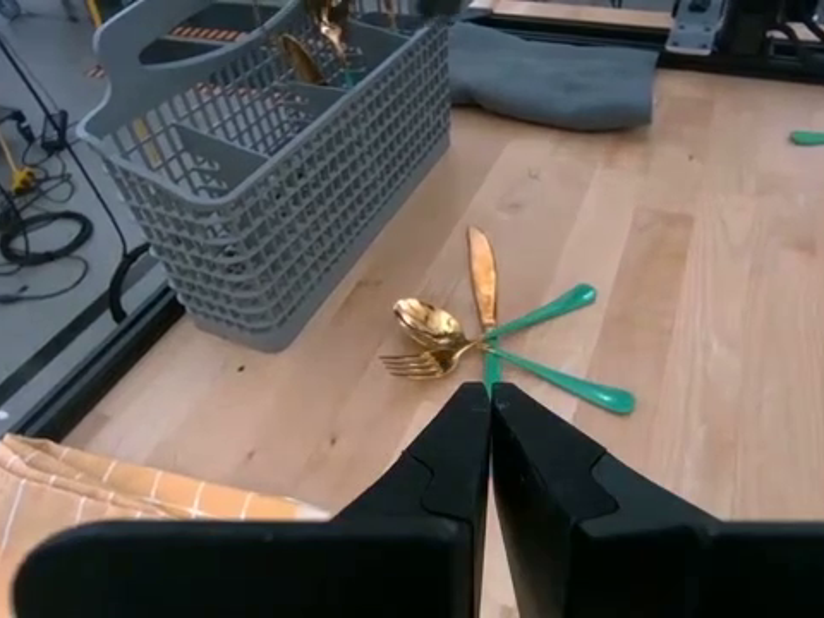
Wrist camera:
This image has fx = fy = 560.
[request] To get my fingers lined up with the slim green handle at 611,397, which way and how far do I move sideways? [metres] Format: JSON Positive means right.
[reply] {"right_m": 0.096}
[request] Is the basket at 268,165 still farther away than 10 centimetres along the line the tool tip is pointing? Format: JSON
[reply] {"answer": true}
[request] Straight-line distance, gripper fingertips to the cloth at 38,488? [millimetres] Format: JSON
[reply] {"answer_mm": 292}
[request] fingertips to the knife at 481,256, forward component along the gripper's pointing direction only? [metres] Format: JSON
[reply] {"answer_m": 0.341}
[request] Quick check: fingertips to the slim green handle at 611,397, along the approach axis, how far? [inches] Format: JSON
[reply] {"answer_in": 8.5}
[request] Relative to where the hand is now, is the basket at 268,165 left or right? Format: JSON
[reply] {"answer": "left"}
